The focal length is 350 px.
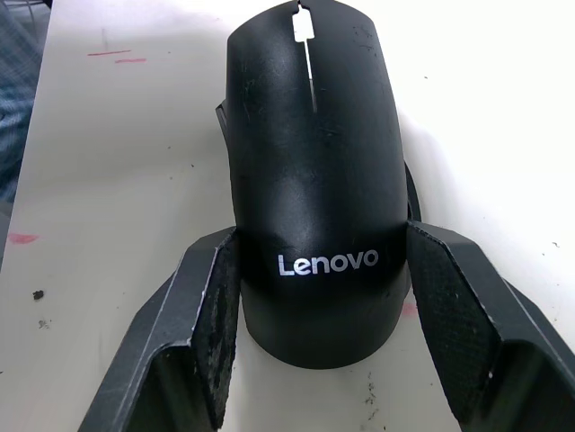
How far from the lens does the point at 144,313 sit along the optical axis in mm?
62

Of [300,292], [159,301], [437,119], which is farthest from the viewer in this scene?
[437,119]

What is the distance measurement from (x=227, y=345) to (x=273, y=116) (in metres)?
0.061

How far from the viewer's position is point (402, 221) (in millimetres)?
100

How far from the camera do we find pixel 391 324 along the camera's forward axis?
0.102m

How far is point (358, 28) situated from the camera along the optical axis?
11.2 centimetres

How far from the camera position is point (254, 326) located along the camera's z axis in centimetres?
9.7

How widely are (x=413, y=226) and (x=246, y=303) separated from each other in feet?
0.165

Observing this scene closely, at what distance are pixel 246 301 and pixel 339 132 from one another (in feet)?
0.173

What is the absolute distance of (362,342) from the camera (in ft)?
0.308

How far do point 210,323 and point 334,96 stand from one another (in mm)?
69

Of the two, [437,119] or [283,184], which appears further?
[437,119]

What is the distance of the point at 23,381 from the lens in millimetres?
93

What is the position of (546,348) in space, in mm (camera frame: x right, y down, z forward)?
(41, 21, 55)

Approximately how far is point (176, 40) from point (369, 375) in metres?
0.189

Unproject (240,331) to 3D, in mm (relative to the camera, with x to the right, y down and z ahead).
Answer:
(-13, 33, 99)

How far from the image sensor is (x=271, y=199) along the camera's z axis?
0.312ft

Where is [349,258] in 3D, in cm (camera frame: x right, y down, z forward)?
(1.6, 1.2, 8.9)

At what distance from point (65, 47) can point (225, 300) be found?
0.188 meters

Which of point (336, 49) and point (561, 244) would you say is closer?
point (336, 49)

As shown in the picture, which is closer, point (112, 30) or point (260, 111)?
point (260, 111)

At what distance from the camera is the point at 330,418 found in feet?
0.305

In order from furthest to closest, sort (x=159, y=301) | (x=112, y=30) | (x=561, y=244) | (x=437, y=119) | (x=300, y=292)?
(x=112, y=30), (x=437, y=119), (x=561, y=244), (x=300, y=292), (x=159, y=301)
